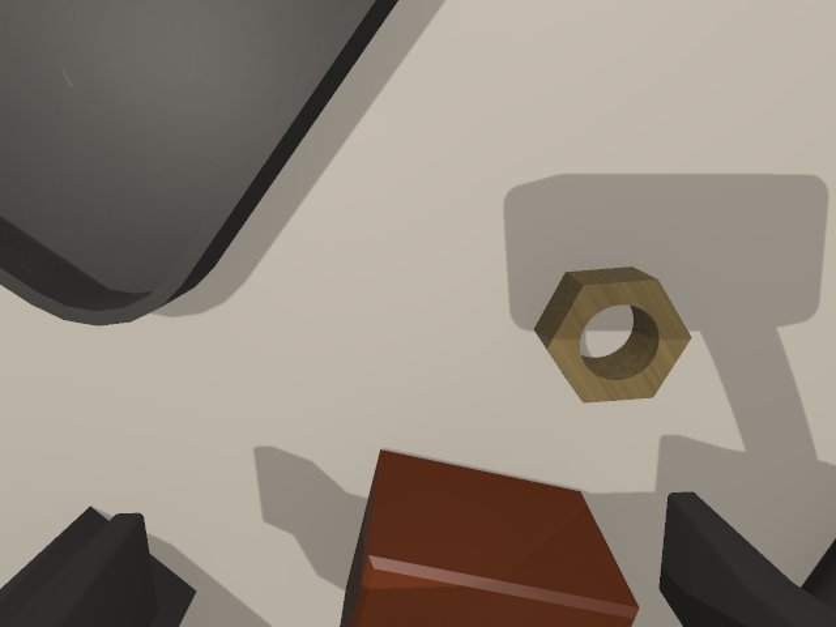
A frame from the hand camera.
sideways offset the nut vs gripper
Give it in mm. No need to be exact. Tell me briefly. Maybe 50 mm to the right.
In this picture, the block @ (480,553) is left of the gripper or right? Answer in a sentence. I'm going with right.
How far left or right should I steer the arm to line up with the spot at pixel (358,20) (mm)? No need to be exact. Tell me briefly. Approximately 8 mm to the left.
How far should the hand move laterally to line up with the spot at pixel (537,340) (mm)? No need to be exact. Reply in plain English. Roughly 30 mm to the right for the spot at pixel (537,340).
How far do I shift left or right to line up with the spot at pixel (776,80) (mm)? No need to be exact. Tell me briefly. About 75 mm to the right, I think.
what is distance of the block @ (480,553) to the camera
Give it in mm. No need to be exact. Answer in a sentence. It's about 104 mm away.
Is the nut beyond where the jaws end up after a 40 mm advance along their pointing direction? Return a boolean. False
